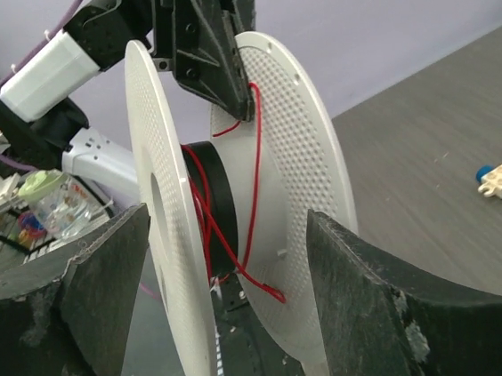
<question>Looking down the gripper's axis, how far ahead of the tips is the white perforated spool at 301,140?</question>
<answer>The gripper's remaining advance to be level with the white perforated spool at 301,140 is 3.9cm.</answer>
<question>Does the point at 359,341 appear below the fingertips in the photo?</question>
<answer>Yes.</answer>
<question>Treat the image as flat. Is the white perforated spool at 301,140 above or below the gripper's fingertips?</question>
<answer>In the image, the white perforated spool at 301,140 is above the gripper's fingertips.</answer>
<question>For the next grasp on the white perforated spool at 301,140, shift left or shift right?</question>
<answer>With respect to the fingers, the white perforated spool at 301,140 is located on the right.</answer>
